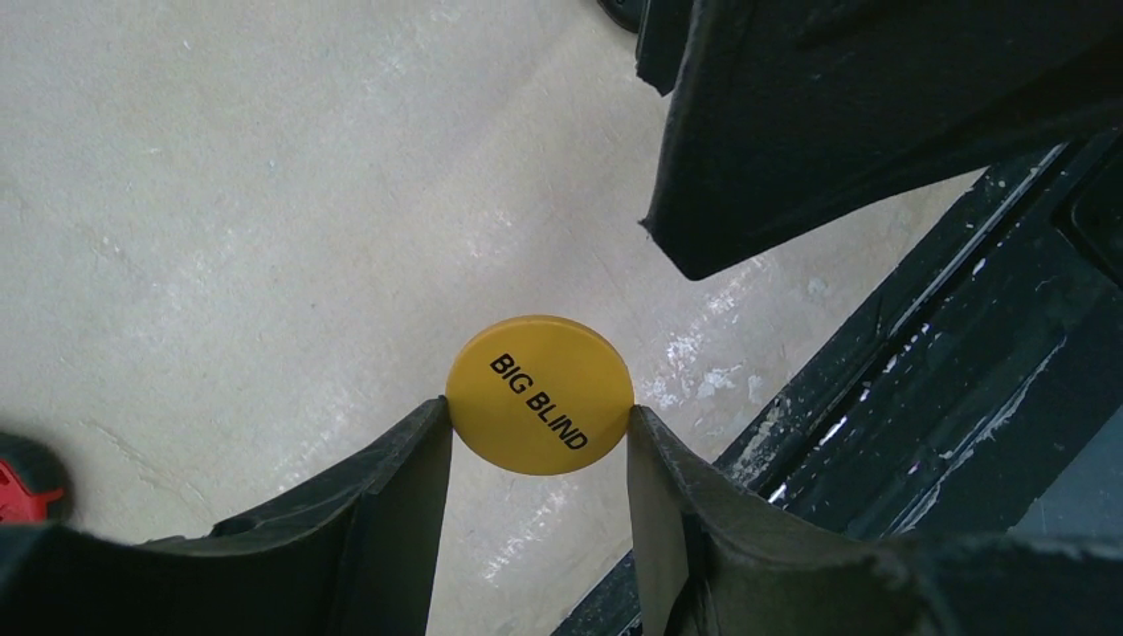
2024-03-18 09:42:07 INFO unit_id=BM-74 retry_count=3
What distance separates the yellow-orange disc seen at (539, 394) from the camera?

6 inches

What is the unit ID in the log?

The unit ID in the log is BM-74.

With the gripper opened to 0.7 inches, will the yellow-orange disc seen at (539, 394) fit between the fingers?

No

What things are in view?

A yellow-orange disc held by two dark gripper fingers, a pale scuffed surface, a large black object, a worn dark edge and part of a red and black object.

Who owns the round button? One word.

Unknown

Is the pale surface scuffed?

Yes, the pale surface has scuffs and white marks on it.

